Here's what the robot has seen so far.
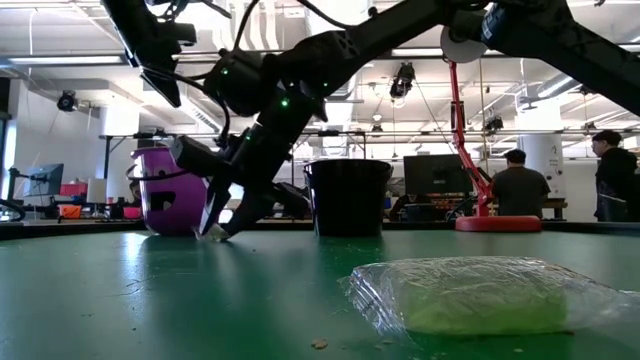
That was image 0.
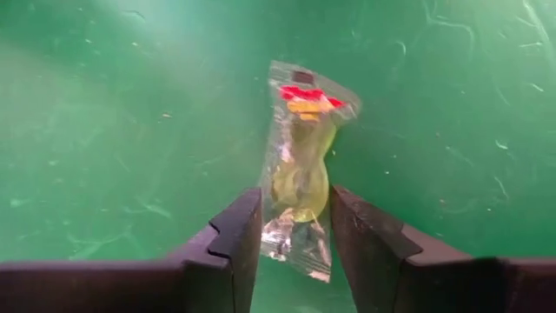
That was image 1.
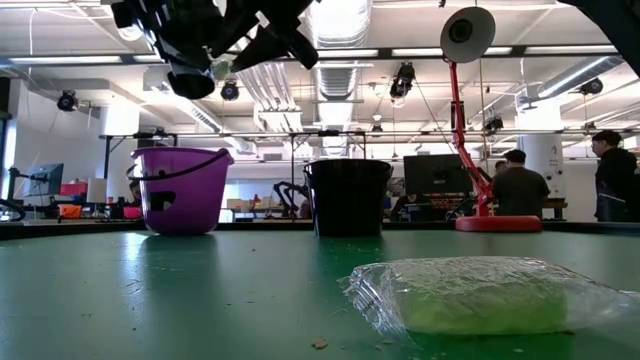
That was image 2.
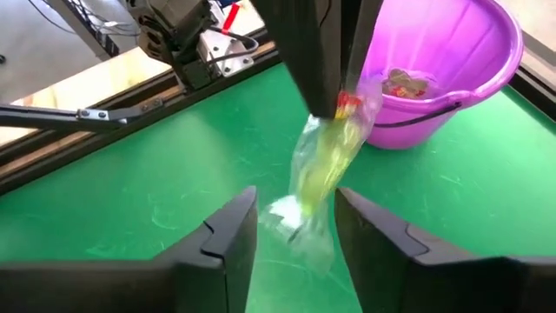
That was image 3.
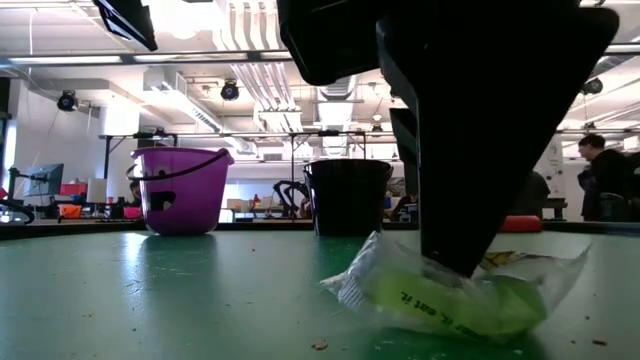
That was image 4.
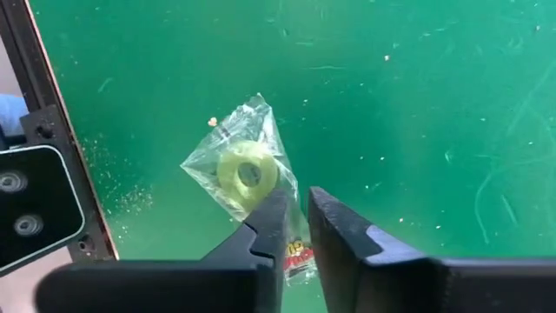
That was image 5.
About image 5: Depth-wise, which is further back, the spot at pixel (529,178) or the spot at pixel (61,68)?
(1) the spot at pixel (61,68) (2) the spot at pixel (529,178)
1
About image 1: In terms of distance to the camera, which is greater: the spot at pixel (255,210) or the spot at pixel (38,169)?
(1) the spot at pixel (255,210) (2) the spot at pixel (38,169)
2
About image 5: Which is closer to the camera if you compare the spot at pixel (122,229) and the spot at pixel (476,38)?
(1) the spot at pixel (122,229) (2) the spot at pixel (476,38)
2
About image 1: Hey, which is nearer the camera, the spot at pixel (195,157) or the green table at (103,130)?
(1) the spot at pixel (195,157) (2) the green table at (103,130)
1
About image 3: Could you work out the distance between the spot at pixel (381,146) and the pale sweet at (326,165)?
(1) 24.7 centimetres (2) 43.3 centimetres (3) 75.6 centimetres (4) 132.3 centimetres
1
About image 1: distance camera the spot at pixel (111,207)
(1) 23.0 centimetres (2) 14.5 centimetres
2
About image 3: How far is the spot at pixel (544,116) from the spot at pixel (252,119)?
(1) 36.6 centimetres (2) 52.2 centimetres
1
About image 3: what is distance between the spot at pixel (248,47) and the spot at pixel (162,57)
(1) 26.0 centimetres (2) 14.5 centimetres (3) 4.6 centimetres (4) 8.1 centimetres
2
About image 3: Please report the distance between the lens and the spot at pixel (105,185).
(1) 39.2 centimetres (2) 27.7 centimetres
1
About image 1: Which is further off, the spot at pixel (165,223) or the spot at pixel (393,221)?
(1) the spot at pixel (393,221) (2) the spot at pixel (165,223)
2
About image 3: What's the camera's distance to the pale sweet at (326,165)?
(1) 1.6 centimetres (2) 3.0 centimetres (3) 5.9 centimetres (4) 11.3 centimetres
4
